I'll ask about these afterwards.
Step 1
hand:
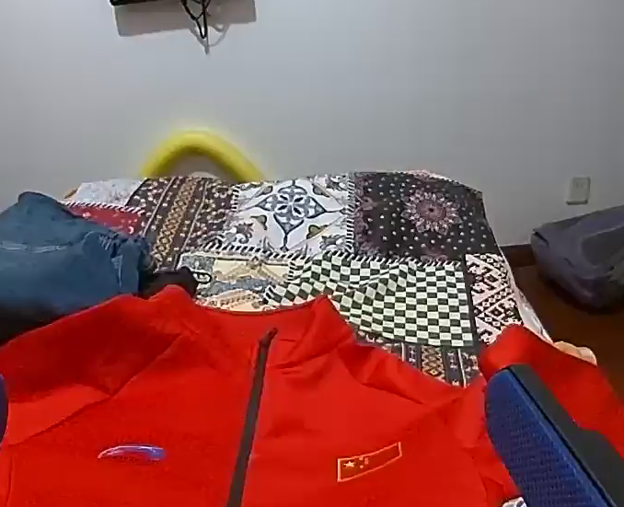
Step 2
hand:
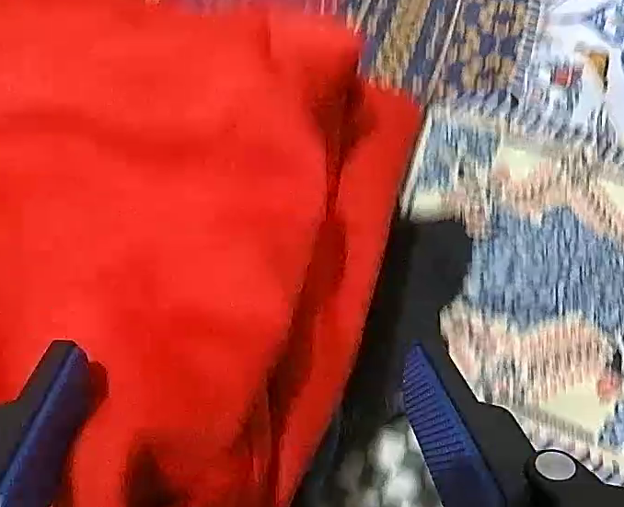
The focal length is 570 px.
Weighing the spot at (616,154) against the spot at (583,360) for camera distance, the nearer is the spot at (583,360).
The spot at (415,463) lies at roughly 22.9 cm from the camera.
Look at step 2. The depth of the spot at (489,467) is 8.3 cm.
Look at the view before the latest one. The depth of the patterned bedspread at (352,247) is 83.7 cm.
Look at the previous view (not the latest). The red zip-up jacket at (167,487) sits 41.1 cm from the camera.
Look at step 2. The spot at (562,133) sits 36.4 cm from the camera.
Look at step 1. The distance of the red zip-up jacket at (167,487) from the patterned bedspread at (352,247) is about 49.7 cm.
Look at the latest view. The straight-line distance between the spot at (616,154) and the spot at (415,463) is 26.2 cm.
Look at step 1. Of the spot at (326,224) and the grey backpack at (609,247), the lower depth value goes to the spot at (326,224).
